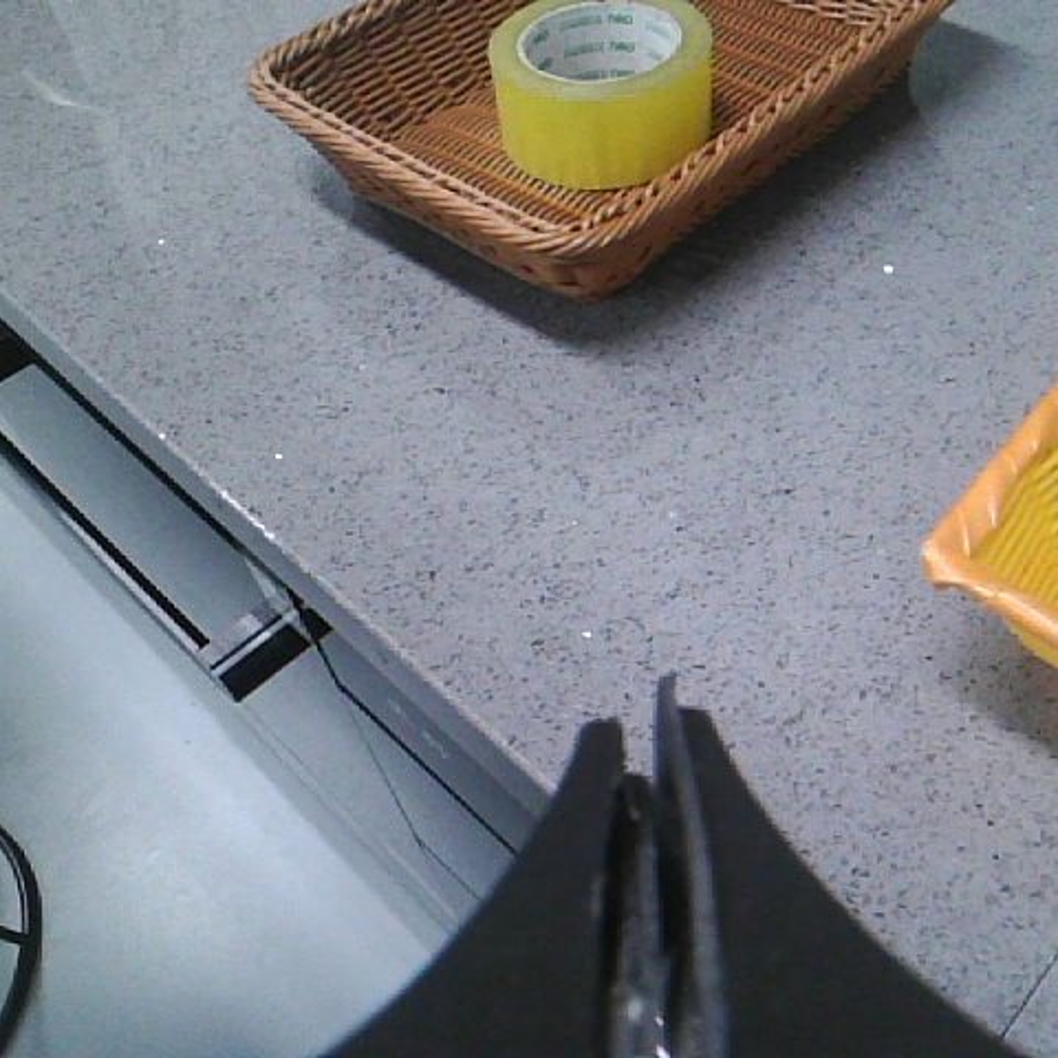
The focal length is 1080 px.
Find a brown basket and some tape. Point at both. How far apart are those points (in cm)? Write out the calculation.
Brown basket: pixel (386, 87), depth ≈ 58.3 cm
Tape: pixel (607, 120), depth ≈ 51.0 cm
Gap across the image ≈ 12.7 cm
Depth gap = 58.3 - 51.0 = 7.3 cm
Distance = sqrt(gap across the image^2 + depth gap^2) = sqrt(12.7^2 + 7.3^2) = 14.6 cm
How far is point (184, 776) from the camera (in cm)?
131.3
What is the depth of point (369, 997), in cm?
112.9
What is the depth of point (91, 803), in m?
1.298
